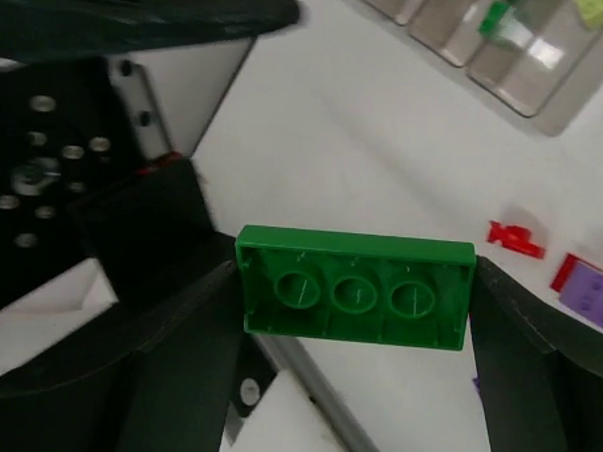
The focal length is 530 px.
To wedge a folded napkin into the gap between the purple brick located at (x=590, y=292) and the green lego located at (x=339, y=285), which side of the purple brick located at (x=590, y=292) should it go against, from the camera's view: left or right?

Left

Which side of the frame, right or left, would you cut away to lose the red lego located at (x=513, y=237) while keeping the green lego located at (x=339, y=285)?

Right

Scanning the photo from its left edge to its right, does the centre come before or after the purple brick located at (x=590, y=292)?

Before

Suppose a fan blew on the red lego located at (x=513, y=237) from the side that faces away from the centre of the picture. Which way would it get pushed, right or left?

Left

